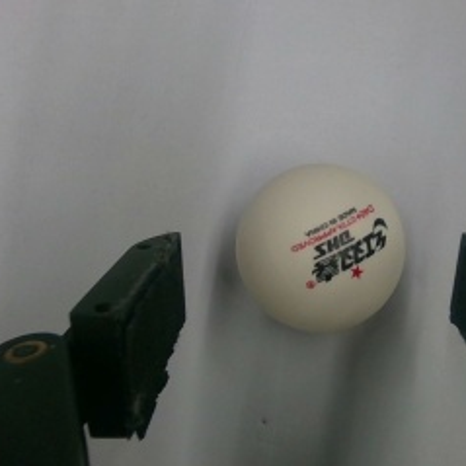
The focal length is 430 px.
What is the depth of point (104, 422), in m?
0.068
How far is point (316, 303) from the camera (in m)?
0.089
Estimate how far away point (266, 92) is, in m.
0.133
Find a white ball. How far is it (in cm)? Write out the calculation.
Location: (320, 244)
Edges: (236, 247), (404, 247)
Span in pixels = 404 - 236 = 168 px
Actual span ≈ 3.7 cm
Depth = focal length * actual span / span in pixels = 430 * 3.7 / 168 = 9.5 cm
